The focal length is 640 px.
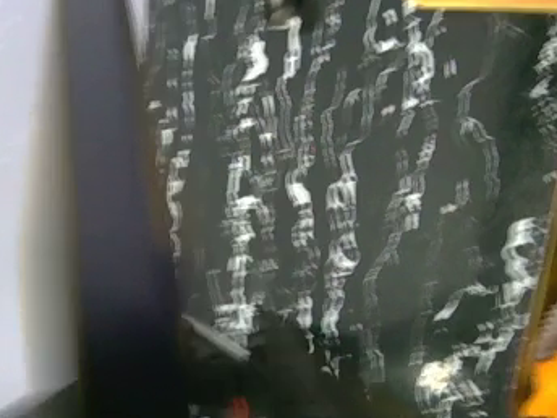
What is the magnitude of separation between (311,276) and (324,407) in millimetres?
487

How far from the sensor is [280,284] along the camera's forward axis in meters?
0.605

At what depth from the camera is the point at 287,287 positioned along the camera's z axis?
0.599 meters

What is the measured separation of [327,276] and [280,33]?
0.223 meters

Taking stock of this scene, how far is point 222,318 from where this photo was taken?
0.689 m

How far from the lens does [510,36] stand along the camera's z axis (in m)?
0.413

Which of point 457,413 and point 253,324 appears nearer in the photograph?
point 457,413

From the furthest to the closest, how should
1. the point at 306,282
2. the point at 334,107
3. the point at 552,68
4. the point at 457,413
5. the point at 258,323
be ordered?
the point at 258,323
the point at 306,282
the point at 334,107
the point at 457,413
the point at 552,68

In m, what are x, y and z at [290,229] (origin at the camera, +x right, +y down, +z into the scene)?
(0.010, 0.019, 0.590)

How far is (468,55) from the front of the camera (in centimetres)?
43.7

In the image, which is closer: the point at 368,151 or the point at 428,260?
the point at 428,260

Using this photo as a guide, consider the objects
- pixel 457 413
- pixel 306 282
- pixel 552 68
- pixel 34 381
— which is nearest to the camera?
pixel 552 68

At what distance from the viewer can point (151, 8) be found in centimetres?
77.5

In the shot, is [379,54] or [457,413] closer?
[457,413]

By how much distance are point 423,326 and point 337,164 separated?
149mm

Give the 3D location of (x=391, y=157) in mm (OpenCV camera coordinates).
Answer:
(84, -38, 493)

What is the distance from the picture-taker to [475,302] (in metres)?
0.442

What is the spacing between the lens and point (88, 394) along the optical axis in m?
0.088

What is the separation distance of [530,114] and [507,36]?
0.052m

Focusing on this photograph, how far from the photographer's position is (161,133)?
30.36 inches

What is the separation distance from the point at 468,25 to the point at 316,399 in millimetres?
395

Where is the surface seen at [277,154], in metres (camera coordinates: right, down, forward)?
(-0.002, -0.050, 0.599)

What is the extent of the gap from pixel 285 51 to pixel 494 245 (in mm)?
262
